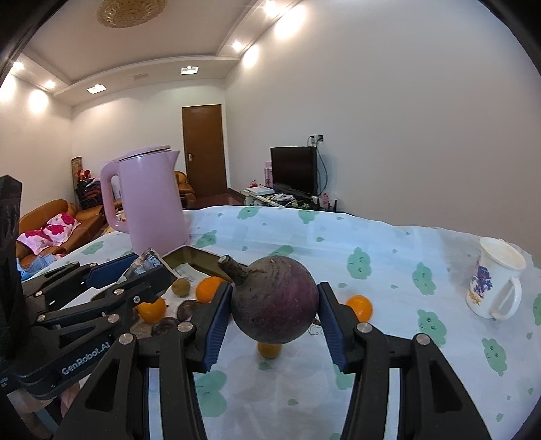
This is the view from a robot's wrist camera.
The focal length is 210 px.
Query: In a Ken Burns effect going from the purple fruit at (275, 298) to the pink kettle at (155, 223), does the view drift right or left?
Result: left
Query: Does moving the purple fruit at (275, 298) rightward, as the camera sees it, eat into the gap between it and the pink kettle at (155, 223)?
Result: no
